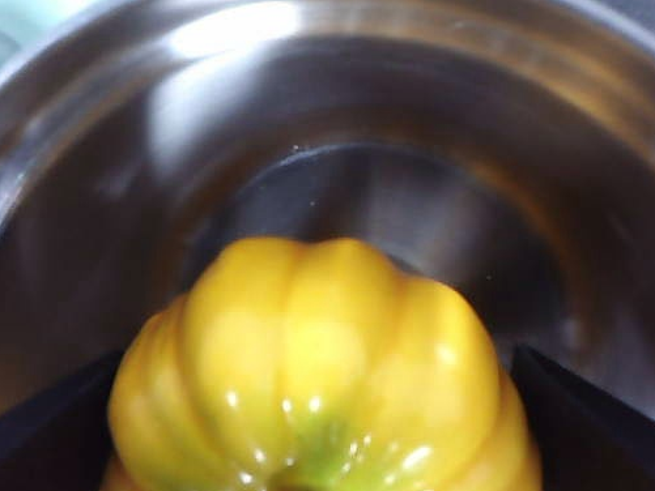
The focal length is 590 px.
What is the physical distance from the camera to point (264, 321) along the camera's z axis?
92 millimetres

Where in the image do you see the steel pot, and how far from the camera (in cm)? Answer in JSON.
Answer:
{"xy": [320, 59], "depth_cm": 12.4}

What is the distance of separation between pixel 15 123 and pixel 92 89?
1.4 centimetres

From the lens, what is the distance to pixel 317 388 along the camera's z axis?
87mm

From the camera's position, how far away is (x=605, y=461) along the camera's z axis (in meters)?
0.089

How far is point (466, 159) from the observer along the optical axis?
15.2cm

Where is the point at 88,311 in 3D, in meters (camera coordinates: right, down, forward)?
(-0.056, 0.016, 0.139)

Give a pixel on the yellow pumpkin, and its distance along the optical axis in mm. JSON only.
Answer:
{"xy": [320, 400], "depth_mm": 87}

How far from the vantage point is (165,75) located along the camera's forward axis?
0.114 meters

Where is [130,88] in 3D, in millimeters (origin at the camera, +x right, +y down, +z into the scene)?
(-38, -30, 111)

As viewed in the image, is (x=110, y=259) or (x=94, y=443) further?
(x=110, y=259)

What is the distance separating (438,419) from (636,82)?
0.068m

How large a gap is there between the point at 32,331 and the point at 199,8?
2.99 inches

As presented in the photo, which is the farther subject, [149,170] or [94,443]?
[149,170]

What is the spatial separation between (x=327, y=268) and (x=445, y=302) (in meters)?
0.021

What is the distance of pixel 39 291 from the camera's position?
0.410 ft

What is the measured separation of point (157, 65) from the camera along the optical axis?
0.111m

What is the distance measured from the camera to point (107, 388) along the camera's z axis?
10.9 centimetres
